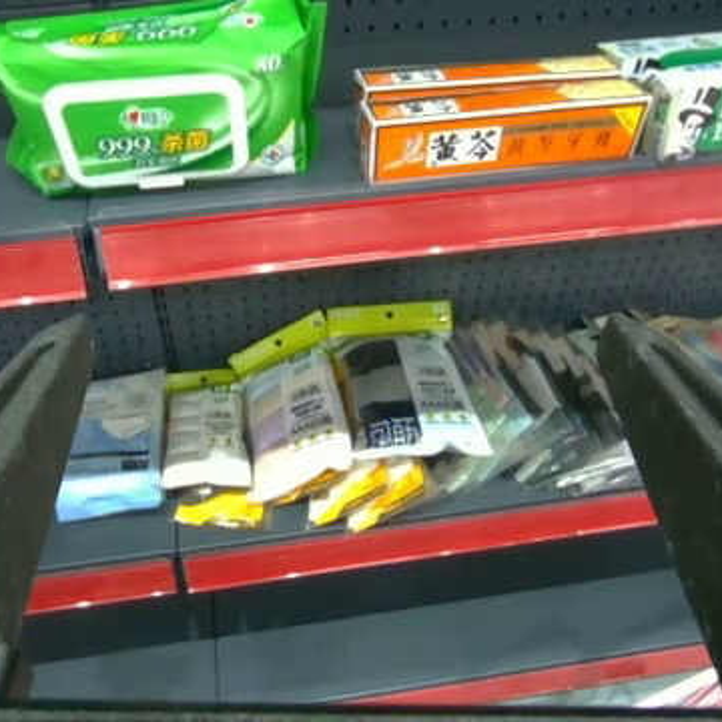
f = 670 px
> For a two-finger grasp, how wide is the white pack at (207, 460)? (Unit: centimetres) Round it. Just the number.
9
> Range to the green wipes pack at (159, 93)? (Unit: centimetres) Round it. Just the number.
38
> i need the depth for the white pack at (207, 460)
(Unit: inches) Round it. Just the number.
29
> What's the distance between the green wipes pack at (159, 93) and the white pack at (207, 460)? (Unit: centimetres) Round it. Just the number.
45
